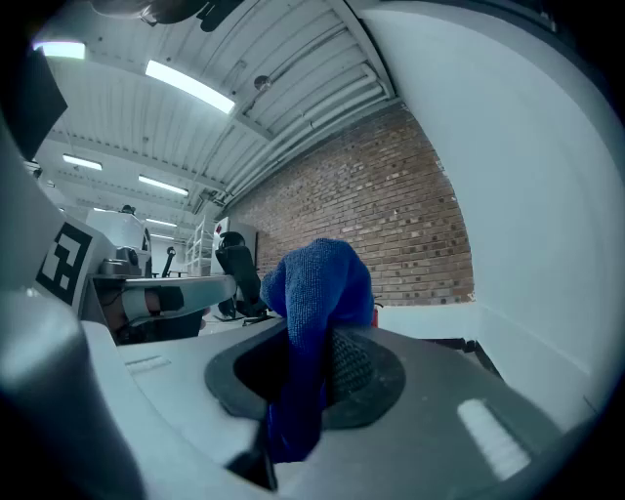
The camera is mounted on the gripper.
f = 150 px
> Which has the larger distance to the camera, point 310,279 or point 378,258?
Point 378,258
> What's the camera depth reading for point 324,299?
0.09 m
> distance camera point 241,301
1.23 m
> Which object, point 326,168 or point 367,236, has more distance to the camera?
Point 326,168
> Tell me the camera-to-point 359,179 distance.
1.36 m
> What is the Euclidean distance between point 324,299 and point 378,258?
1.21 m
